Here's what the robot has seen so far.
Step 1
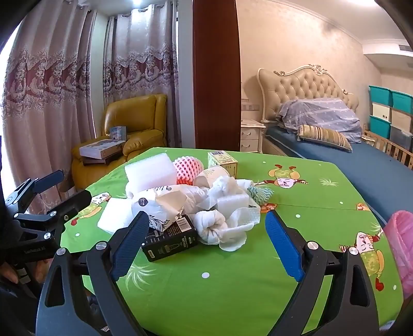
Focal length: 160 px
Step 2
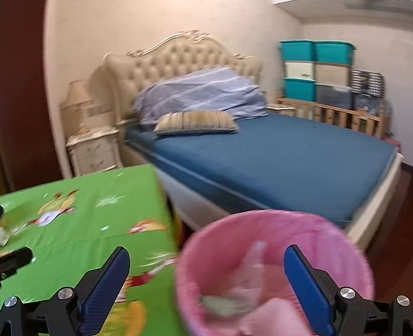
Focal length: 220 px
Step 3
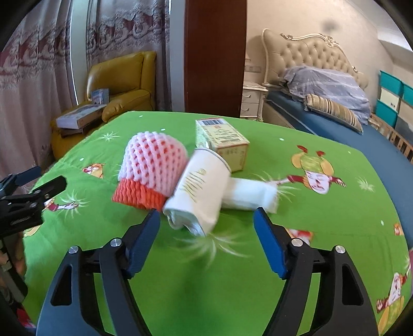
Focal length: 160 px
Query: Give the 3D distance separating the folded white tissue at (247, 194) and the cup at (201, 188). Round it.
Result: 0.06 metres
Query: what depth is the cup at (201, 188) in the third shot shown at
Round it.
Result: 0.15 metres
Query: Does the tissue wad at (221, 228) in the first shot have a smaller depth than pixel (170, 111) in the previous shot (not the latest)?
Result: Yes
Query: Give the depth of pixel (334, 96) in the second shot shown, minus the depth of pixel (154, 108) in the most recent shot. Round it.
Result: 0.91 metres
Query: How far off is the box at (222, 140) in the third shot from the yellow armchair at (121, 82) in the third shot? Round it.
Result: 1.53 metres
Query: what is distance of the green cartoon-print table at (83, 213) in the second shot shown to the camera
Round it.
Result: 0.36 metres
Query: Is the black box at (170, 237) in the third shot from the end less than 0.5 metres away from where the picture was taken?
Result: Yes
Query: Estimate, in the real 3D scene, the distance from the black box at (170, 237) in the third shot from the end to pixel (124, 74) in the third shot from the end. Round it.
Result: 2.26 metres
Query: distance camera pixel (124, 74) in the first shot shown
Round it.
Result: 1.63 metres
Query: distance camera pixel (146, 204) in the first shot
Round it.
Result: 0.20 metres
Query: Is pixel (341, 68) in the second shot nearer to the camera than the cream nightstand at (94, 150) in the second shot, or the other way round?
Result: The cream nightstand at (94, 150) in the second shot
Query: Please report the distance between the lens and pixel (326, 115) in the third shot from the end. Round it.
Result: 1.37 metres
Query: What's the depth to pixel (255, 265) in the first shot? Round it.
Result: 0.19 metres
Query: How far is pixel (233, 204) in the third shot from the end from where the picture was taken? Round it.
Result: 0.24 metres
